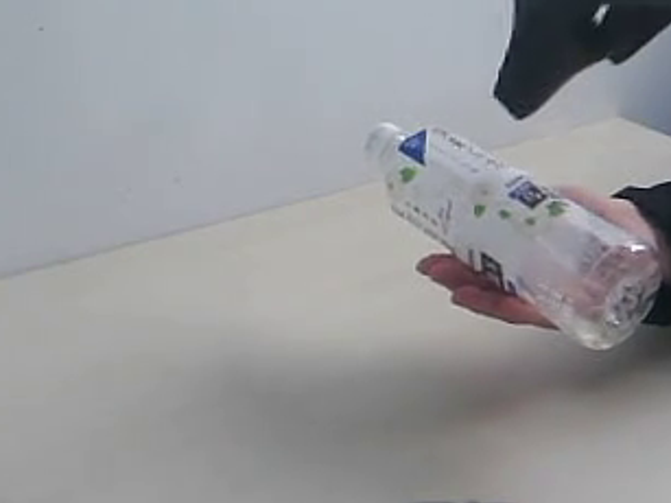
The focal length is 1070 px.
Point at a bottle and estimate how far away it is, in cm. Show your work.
Position in the image: (591, 278)
Endpoints: (478, 273), (535, 182)
Size in pixels = √((535 − 478)² + (273 − 182)²) = 107 px
True size ≈ 5.6 cm
Distance from the camera = focal length × true size / size in pixels = 1070 × 5.6 / 107 = 56.0 cm
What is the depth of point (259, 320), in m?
0.699
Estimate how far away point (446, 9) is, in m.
0.895
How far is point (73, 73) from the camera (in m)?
0.701
